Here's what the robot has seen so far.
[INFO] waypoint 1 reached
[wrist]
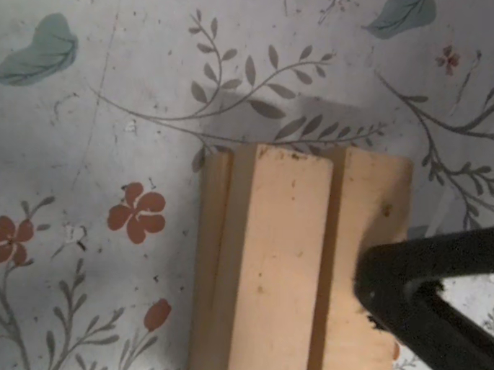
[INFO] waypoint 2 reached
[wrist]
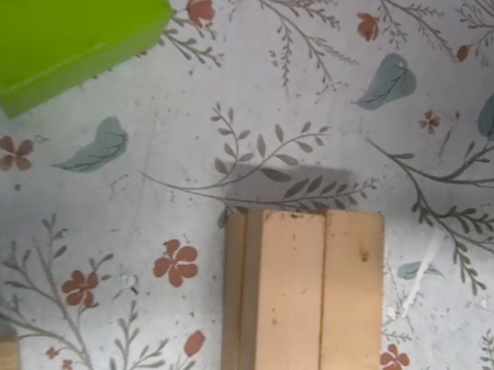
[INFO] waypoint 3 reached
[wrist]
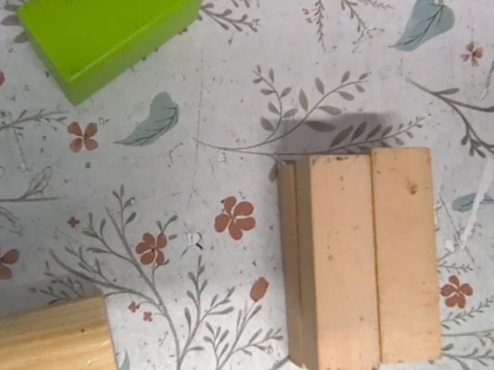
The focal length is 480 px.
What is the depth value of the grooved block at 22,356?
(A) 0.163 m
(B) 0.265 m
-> (A) 0.163 m
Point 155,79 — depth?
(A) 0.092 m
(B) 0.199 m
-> (B) 0.199 m
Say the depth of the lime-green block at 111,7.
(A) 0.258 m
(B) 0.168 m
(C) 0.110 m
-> (B) 0.168 m
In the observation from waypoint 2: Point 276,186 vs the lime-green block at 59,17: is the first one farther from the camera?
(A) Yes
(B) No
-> (A) Yes
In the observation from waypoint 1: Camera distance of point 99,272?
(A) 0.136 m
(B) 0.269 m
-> (A) 0.136 m
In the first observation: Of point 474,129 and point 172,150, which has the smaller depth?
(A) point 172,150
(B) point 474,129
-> (A) point 172,150
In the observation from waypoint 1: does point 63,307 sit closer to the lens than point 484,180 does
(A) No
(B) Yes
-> (B) Yes
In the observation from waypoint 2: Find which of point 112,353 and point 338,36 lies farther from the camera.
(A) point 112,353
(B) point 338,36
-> (B) point 338,36
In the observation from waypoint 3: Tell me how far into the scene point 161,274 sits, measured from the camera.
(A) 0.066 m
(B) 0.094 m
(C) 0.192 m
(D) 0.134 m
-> (C) 0.192 m
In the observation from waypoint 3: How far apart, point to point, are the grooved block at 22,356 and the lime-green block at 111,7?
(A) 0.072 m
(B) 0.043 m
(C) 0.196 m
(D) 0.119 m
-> (D) 0.119 m
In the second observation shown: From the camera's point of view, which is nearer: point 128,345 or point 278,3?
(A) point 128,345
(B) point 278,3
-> (A) point 128,345
